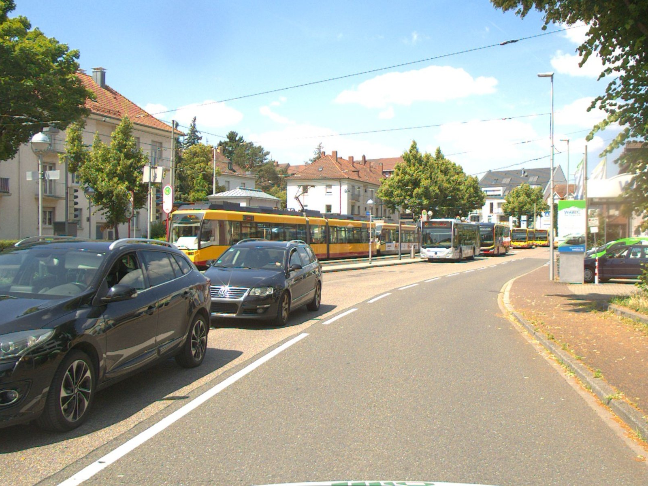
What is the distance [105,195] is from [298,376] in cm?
2853

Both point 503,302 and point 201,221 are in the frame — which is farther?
point 201,221

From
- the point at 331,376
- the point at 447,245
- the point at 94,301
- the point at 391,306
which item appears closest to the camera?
the point at 94,301

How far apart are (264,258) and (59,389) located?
979cm

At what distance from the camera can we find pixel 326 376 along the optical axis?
745cm

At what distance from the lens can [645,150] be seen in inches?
516

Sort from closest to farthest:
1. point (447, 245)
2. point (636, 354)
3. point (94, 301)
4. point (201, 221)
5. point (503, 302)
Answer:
point (94, 301) < point (636, 354) < point (503, 302) < point (201, 221) < point (447, 245)

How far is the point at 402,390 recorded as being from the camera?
6.90 metres

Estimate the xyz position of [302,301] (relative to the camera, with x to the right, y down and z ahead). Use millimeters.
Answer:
(-425, 1116, 13186)

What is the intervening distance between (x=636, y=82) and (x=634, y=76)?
569mm

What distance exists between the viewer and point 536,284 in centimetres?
2435

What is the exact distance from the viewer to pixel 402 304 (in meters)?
16.1

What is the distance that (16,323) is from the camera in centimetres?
499

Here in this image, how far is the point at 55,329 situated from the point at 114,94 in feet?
180

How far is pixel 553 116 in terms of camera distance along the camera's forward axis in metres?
26.6

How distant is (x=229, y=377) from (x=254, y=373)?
0.34 m

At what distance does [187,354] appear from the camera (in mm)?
7724

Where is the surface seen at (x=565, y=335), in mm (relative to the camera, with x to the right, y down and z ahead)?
(3880, 1424, 10390)

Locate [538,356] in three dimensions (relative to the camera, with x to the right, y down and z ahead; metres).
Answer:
(2.97, 1.50, 8.99)

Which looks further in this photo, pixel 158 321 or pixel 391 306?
pixel 391 306

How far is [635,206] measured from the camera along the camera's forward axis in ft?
42.7

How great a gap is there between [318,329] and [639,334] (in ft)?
17.2

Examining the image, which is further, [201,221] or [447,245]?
[447,245]
